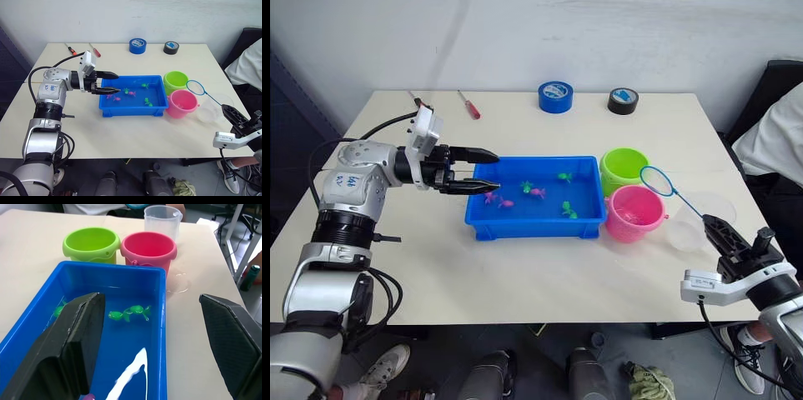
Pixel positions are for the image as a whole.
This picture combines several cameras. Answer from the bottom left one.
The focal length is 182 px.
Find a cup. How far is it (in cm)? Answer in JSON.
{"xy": [162, 220], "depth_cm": 47.0}
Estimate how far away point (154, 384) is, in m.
0.192
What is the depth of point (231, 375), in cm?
6.8
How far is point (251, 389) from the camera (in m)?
0.061
